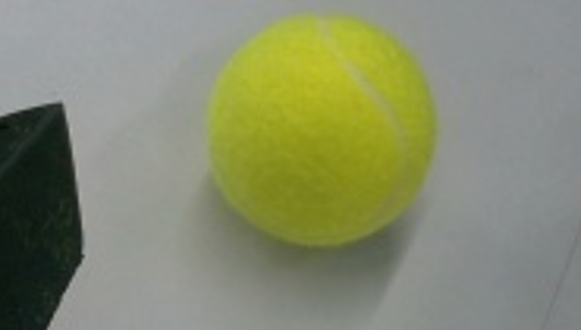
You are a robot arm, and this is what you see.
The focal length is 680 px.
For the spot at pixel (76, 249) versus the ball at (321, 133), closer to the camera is the spot at pixel (76, 249).
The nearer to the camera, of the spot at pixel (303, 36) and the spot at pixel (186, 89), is the spot at pixel (303, 36).
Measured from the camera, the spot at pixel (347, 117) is 17.2 centimetres away.
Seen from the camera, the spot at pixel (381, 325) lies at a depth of 20.7 centimetres.
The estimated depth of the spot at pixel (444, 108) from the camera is 27.2 centimetres.
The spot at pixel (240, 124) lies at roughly 17.9 centimetres from the camera.
